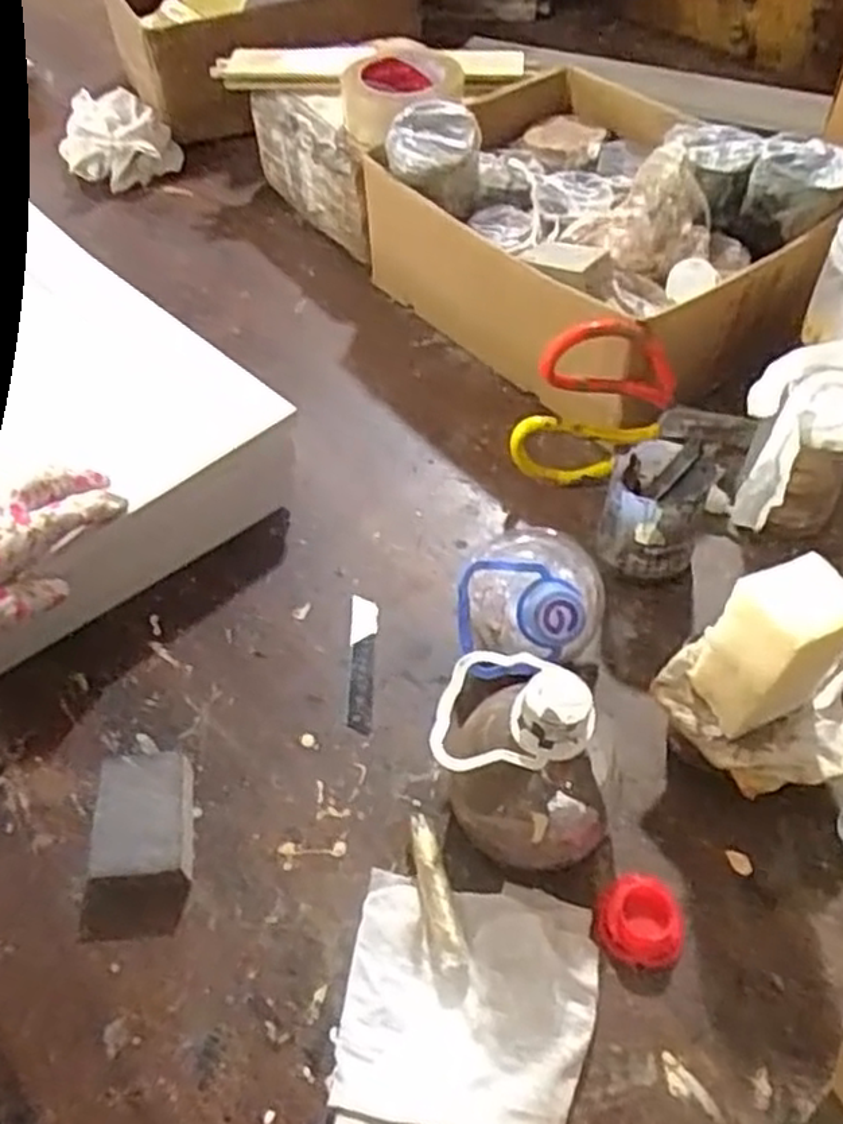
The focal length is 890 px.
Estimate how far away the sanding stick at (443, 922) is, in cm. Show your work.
Endpoints: (415, 813), (460, 1006)
Physical size ≈ 10.3 cm
Size in pixels = √((460 - 415)² + (1006 - 813)²) = 198 px
Distance from the camera = focal length × physical size / size in pixels = 890 × 10.3 / 198 = 46.3 cm
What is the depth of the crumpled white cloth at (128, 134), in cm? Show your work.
Endpoints: (58, 151), (183, 151)
Physical size ≈ 13.6 cm
Size in pixels = 183 - 58 = 125 px
Distance from the camera = focal length × physical size / size in pixels = 890 × 13.6 / 125 = 96.8 cm
